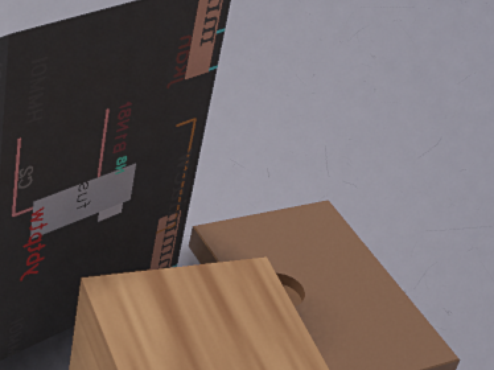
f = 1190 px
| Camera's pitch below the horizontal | 36 deg |
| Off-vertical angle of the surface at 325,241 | 90 deg |
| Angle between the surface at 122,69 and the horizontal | 90 deg |
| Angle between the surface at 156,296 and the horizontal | 0 deg |
